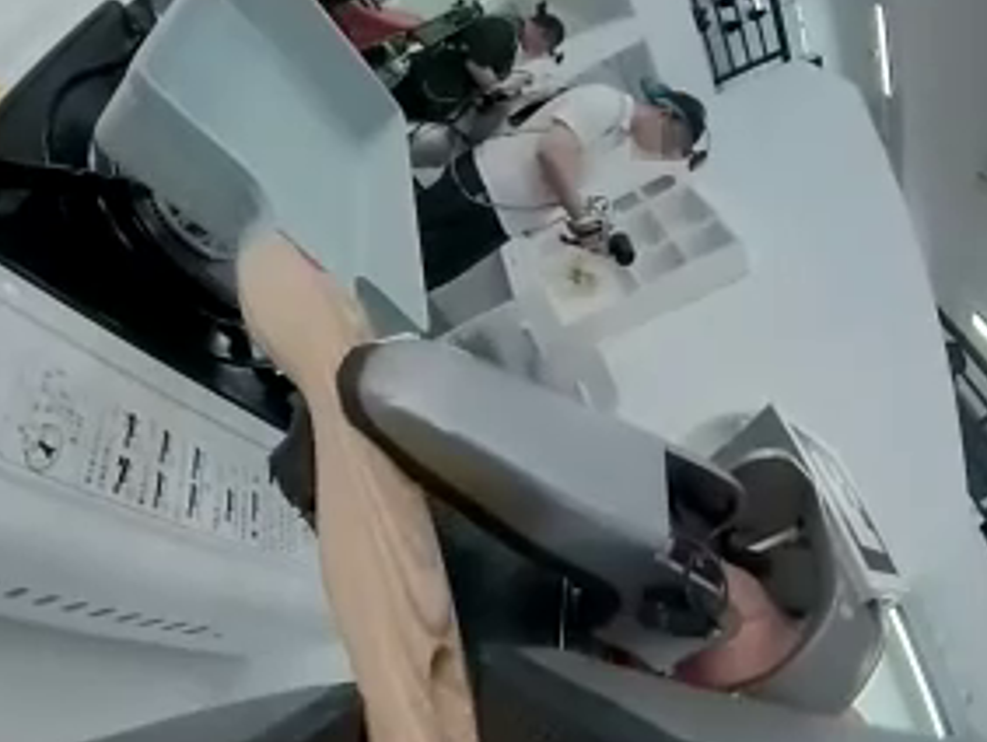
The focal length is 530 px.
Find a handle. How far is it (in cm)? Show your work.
Pixel: (383, 575)
Endpoints: (324, 570), (436, 543)
Span in pixels = √((436 − 324)² + (570 − 543)²) = 115 px
True span ≈ 2.4 cm
Depth = focal length × true span / span in pixels = 530 × 2.4 / 115 = 11.1 cm
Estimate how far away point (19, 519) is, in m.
0.129
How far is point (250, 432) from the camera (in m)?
0.236
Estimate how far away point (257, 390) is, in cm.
25.6
